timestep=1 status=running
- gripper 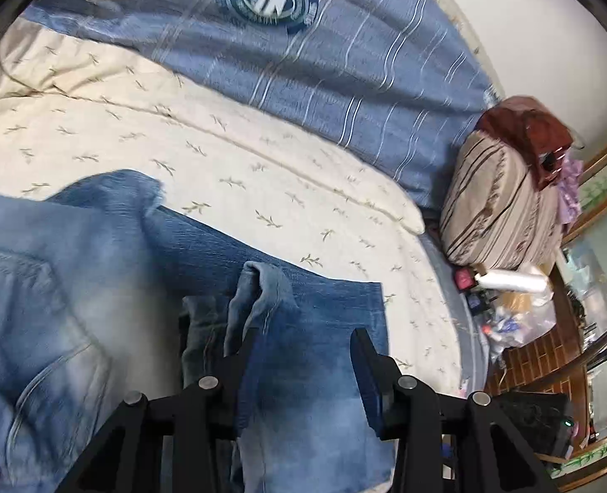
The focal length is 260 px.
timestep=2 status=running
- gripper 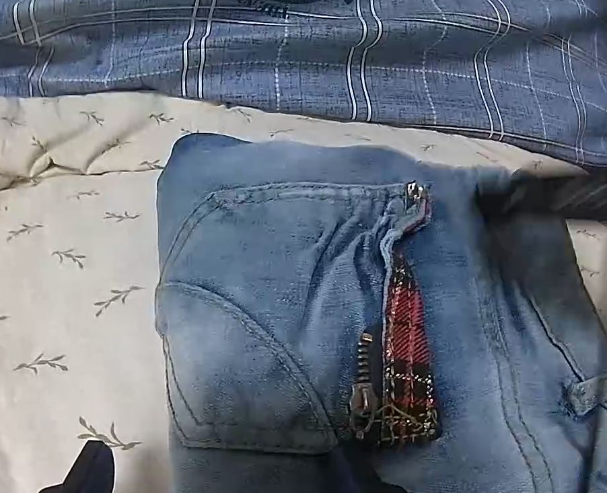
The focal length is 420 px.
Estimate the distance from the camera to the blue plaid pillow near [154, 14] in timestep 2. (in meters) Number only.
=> 0.316
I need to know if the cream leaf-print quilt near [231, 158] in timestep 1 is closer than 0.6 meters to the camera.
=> yes
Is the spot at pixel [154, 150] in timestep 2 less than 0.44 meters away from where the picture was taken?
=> yes
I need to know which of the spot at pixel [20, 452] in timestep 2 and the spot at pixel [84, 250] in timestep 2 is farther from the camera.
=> spot at pixel [84, 250] in timestep 2
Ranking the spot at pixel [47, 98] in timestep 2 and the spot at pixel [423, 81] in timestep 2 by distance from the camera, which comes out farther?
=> spot at pixel [423, 81] in timestep 2
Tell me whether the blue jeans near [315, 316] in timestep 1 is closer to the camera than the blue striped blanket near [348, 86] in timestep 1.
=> yes
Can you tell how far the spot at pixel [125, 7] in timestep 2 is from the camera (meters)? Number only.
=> 0.302
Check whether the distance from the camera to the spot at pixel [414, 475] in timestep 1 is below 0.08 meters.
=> yes
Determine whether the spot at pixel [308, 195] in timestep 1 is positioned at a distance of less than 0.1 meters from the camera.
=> no
